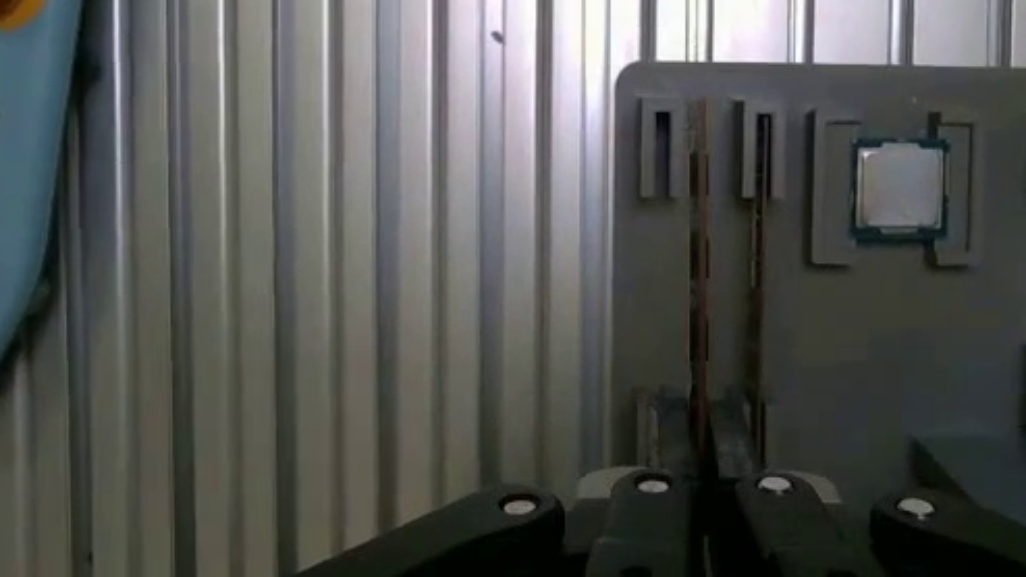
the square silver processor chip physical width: 1.3 inches.
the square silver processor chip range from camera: 11.8 inches.
